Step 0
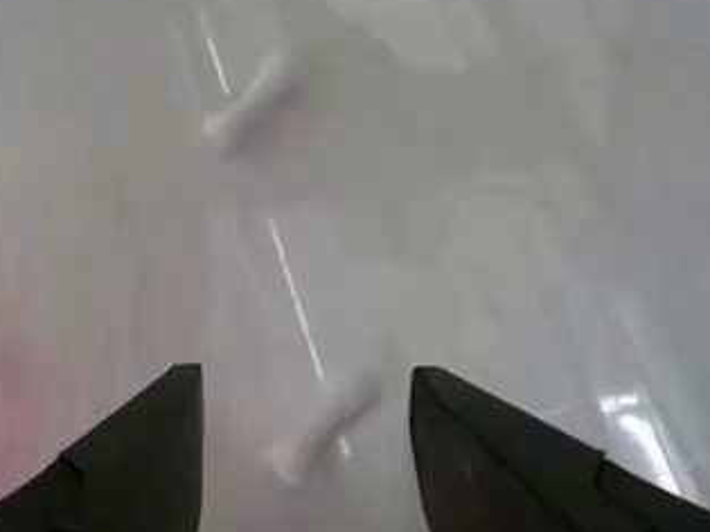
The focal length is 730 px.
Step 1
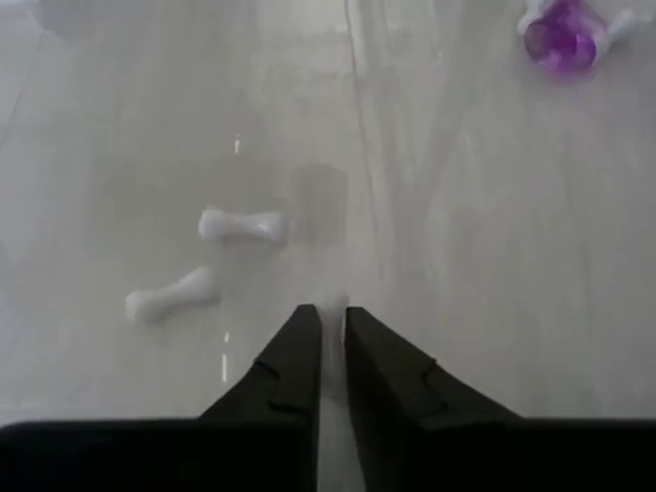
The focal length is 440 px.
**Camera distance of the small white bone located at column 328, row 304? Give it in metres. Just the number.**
0.116

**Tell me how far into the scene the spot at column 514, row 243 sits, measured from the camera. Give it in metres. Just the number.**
0.125

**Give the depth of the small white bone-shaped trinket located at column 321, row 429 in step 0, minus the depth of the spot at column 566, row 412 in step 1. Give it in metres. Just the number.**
0.028

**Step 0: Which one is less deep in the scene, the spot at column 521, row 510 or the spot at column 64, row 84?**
spot at column 521, row 510

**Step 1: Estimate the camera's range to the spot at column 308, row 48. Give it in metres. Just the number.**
0.162

